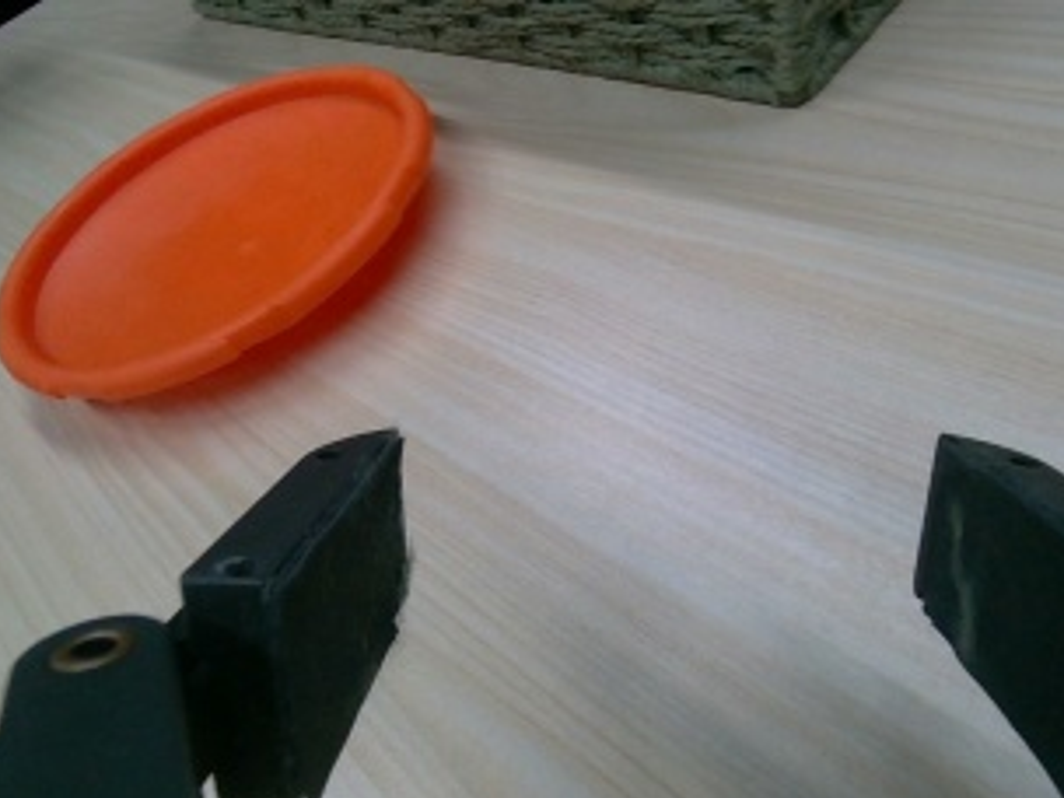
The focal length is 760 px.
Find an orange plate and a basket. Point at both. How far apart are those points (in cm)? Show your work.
Orange plate: at (218, 225), depth ≈ 26.3 cm
Basket: at (754, 50), depth ≈ 21.5 cm
Gap across the image ≈ 17.9 cm
Depth gap = 26.3 − 21.5 = 4.8 cm
Straight-line distance = √(gap across the image² + depth gap²) = √(17.9² + 4.8²) = 18.5 cm
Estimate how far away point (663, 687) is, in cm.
13.4
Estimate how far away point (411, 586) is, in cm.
16.2
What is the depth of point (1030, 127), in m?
0.191
